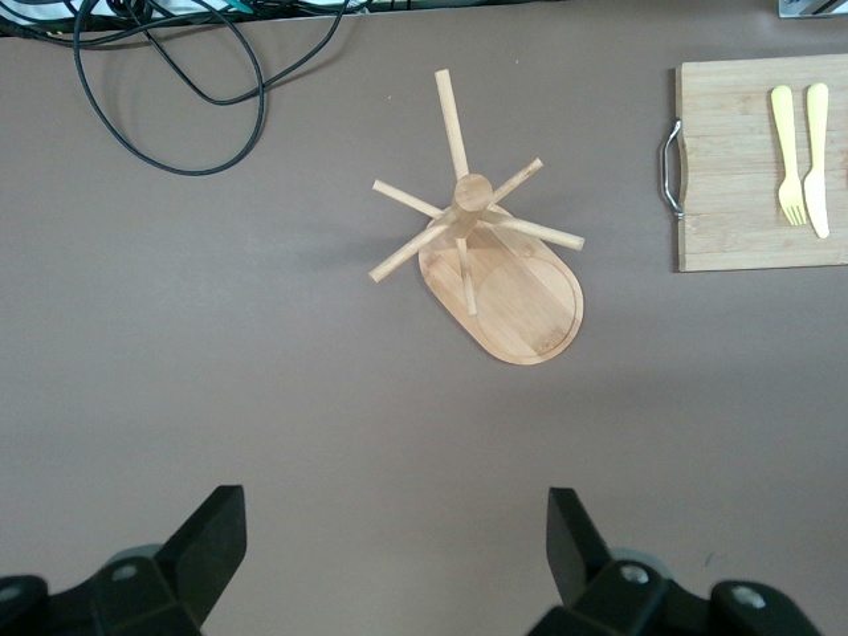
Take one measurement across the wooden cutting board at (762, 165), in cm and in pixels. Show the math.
True size ≈ 23.9 cm
Opposite edges: (761, 59), (763, 268)
Apparent size = √((763 - 761)² + (268 - 59)²) = 209 px
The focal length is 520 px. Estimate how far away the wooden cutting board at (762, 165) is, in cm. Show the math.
Distance from the camera = focal length × true size / apparent size = 520 × 23.9 / 209 = 59.5 cm
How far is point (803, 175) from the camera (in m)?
0.587
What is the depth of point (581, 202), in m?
0.612
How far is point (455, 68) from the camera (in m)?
0.605
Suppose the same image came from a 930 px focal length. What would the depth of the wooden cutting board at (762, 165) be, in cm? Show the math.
Distance from the camera = focal length × true size / apparent size = 930 × 23.9 / 209 = 106.3 cm
